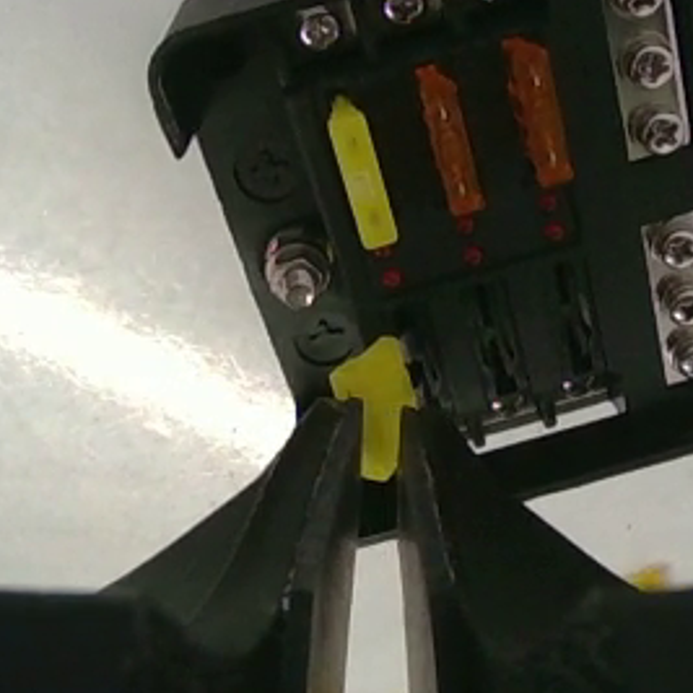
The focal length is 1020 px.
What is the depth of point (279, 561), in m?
0.086
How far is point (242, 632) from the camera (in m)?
0.065
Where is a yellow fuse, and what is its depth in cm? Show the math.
Pixel: (346, 125)
Edge pixels: (338, 97), (383, 246)
Size in the image = √((383 - 338)² + (246 - 97)²) = 156 px
Actual size ≈ 2.1 cm
Depth = focal length · actual size / size in the image = 1020 · 2.1 / 156 = 13.7 cm
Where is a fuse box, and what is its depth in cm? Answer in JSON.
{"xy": [484, 131], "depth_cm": 14.2}
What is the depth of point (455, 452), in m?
0.117
